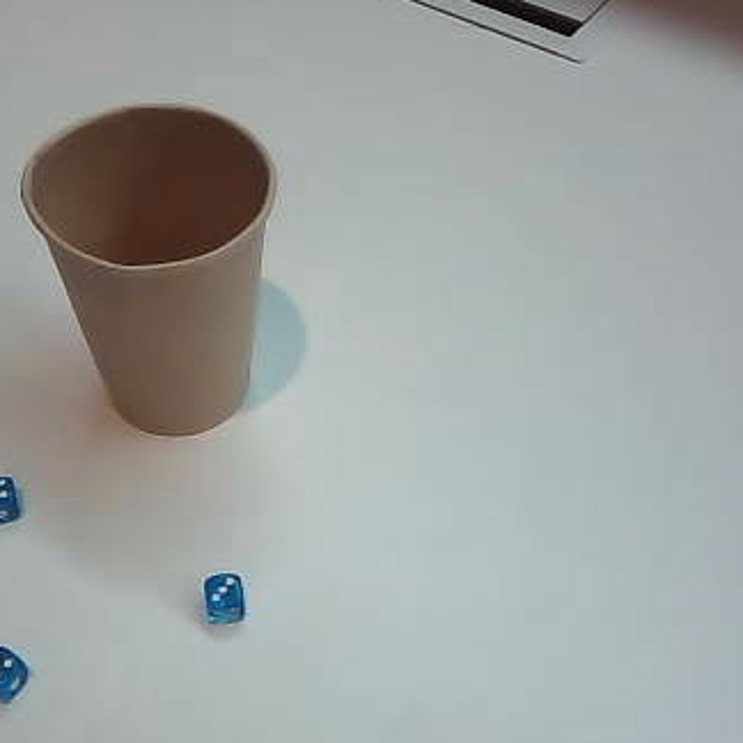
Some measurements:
* **longest side of the cup at x=147, y=200:** 10 cm
